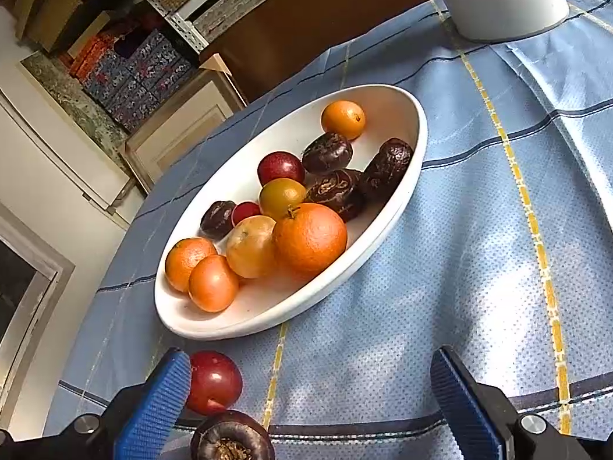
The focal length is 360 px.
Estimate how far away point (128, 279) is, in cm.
46.5
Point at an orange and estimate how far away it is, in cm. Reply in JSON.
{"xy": [311, 236], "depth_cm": 19.4}
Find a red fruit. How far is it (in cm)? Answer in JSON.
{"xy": [279, 165], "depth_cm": 27.8}
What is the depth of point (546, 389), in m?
0.11
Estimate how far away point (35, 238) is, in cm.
108.8
